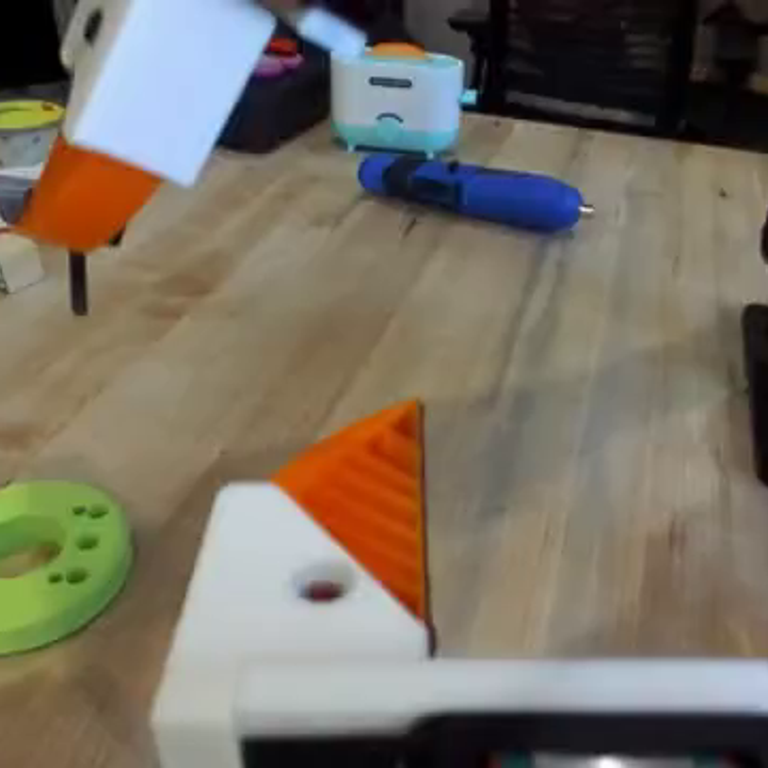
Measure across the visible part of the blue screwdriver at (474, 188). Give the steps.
Real span ≈ 20.9 cm
Opposite edges: (362, 165), (589, 213)
Span in the image = √((589 - 362)² + (213 - 165)²) = 232 px
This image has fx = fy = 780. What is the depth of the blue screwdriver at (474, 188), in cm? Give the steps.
Distance from the camera = focal length × real span / span in the image = 780 × 20.9 / 232 = 70.3 cm
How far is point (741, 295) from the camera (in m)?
0.61
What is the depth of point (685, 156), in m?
0.86
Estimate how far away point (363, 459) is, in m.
0.16
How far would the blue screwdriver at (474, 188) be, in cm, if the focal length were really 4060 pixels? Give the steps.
Distance from the camera = focal length × real span / span in the image = 4060 × 20.9 / 232 = 365.8 cm
